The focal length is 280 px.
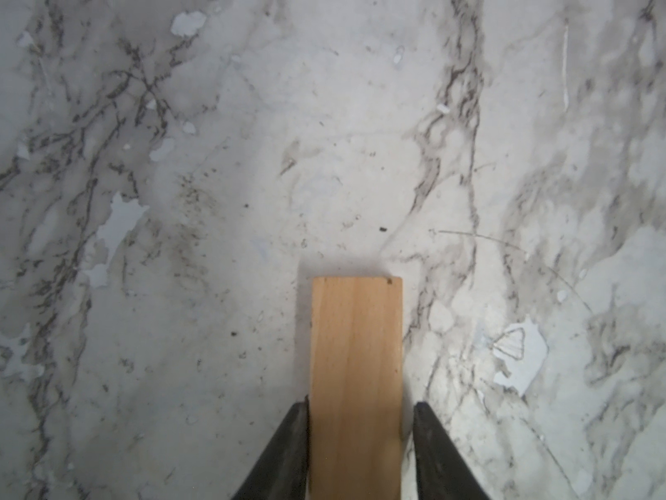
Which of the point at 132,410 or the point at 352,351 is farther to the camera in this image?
the point at 132,410

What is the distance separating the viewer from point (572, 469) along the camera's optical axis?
0.095m

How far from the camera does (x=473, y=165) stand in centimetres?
10.4

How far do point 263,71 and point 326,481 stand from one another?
0.134m

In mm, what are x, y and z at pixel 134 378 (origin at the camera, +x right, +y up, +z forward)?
(-71, -44, 107)

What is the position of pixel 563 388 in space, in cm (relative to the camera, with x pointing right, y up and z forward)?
(8.7, -4.9, 9.7)

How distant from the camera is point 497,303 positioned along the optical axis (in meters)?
0.100

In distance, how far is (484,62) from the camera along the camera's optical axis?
4.15 inches

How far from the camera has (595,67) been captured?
102 millimetres

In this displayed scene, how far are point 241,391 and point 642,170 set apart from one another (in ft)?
0.564

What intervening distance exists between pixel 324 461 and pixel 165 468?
0.206 ft

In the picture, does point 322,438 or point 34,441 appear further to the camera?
point 34,441

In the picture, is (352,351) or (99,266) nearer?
(352,351)

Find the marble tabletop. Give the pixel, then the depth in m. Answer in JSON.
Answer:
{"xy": [169, 259], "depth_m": 0.109}

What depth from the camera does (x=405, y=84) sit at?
0.107 metres

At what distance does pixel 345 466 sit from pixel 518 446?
6.7cm

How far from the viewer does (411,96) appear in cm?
10.7

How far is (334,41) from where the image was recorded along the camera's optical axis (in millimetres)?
109
